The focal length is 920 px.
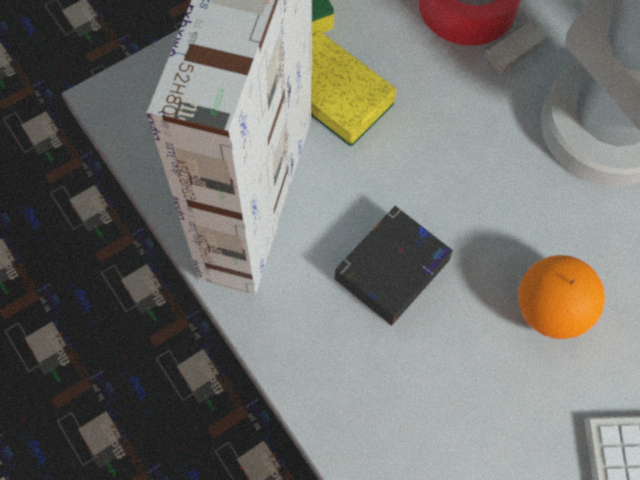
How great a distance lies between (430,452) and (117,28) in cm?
128.4

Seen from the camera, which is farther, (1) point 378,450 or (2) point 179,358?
(2) point 179,358

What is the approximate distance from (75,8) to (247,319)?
1195mm

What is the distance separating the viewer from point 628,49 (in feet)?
2.562

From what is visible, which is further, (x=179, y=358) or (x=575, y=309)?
(x=179, y=358)

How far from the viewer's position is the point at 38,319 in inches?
63.37

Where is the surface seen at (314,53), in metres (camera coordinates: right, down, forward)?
(-0.006, -0.197, 0.974)

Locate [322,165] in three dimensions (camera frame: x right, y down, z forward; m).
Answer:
(0.003, -0.077, 0.957)

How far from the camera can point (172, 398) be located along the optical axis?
1558 millimetres

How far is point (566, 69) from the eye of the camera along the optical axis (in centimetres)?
96.8

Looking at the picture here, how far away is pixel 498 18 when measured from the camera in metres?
0.979

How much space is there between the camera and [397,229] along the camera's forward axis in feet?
2.945

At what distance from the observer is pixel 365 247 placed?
0.890 m

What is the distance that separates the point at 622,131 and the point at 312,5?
1.148ft

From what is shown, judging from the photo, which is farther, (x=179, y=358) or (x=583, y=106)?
(x=179, y=358)

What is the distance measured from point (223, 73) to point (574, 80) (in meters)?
0.475

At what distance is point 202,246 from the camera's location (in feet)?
2.678

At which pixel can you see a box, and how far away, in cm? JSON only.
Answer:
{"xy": [393, 265], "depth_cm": 88.3}
